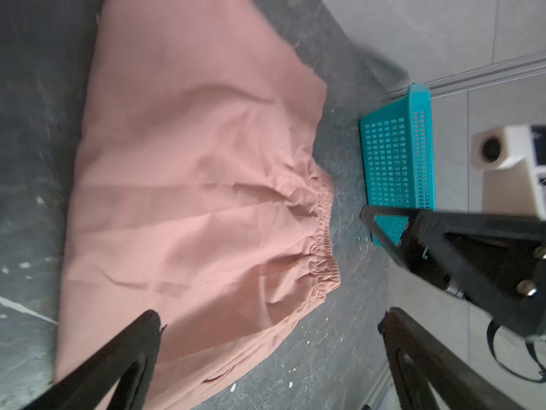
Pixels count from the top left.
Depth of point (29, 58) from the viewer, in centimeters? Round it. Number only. 13
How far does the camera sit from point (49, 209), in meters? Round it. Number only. 0.13
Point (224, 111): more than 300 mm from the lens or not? No.
